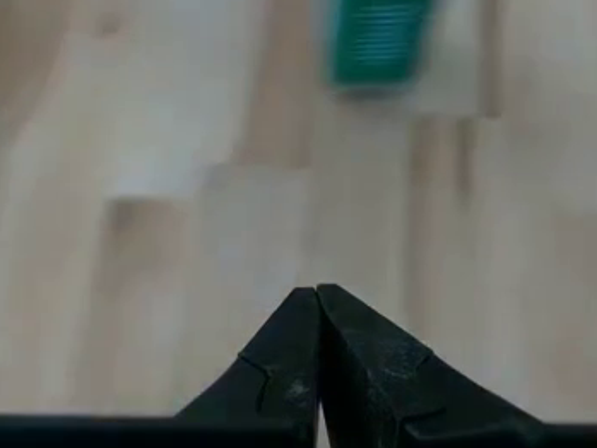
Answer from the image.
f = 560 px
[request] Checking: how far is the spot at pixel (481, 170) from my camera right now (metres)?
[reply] 0.250
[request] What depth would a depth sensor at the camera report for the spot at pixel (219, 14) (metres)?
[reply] 0.283
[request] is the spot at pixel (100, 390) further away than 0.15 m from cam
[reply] Yes.
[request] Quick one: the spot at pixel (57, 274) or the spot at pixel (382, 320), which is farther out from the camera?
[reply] spot at pixel (57, 274)
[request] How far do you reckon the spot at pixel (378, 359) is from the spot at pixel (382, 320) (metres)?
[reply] 0.014
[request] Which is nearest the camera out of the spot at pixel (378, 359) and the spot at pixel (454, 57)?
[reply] spot at pixel (378, 359)
